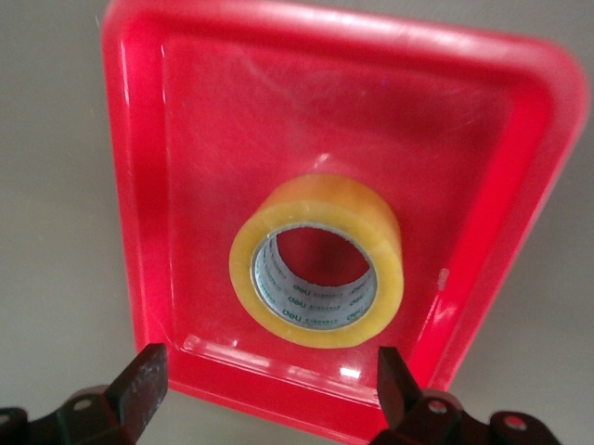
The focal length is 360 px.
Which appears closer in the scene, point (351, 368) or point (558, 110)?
point (558, 110)

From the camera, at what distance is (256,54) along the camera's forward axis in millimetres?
219

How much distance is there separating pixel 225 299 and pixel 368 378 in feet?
0.484

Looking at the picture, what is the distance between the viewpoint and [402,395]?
0.374 feet

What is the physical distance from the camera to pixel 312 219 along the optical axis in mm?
208

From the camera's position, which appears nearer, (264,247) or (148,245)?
(264,247)

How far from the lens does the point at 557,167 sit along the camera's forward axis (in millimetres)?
186

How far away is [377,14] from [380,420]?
32.7cm

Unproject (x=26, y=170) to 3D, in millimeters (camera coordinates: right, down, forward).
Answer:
(-235, -47, 307)

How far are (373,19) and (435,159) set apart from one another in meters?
0.090

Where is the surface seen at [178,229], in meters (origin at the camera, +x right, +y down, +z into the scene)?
(-0.100, 0.005, 0.296)

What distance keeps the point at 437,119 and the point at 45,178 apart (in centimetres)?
31.5

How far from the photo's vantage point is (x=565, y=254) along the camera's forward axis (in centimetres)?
23.2

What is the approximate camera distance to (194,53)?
0.228m

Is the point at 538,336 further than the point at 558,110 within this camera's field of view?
Yes

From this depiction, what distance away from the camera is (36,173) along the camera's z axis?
0.306 m

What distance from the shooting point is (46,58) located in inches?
10.07

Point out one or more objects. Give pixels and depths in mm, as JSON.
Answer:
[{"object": "tray", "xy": [148, 213], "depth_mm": 274}]
